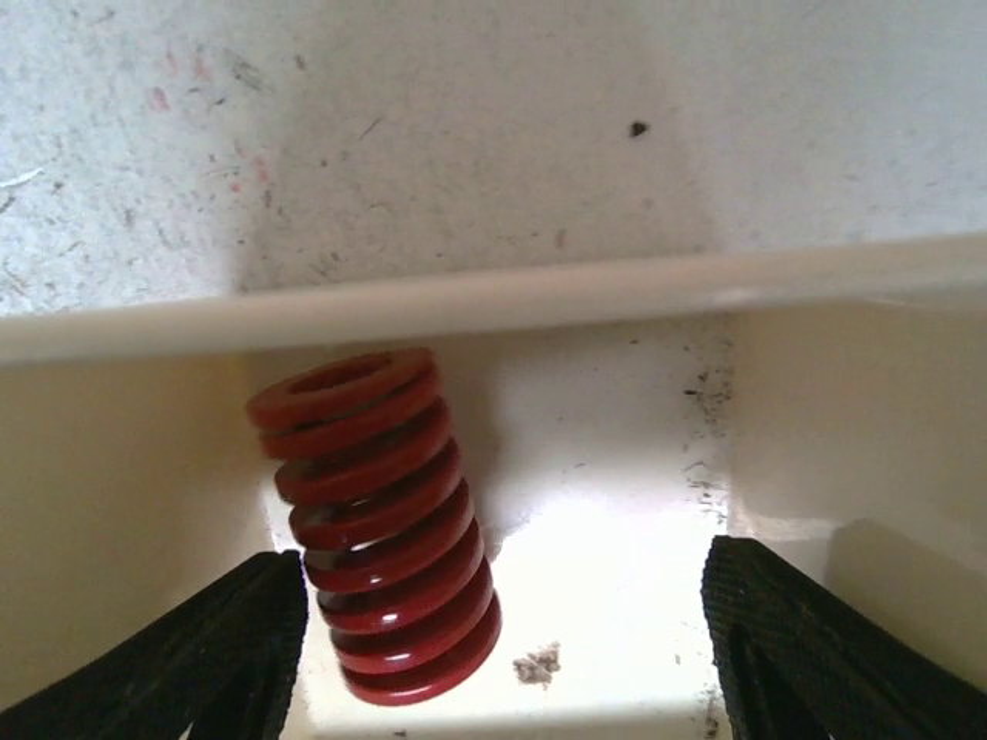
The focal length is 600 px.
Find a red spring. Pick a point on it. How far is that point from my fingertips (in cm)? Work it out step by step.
Where the fingertips would meet: at (494, 574), depth ≈ 9.6 cm
Red spring: at (372, 481), depth ≈ 8.7 cm
Forward = object depth − fingertip depth = 8.7 − 9.6 = -0.9 cm
Right of the fingertips ≈ -1.8 cm
Down from the fingertips ≈ -1.6 cm
Distance = √(forward² + right² + down²) = √((-0.9)² + (-1.8)² + (-1.6)²) = 2.6 cm
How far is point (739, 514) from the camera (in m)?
0.117
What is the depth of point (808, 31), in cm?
9.7
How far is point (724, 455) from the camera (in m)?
0.115
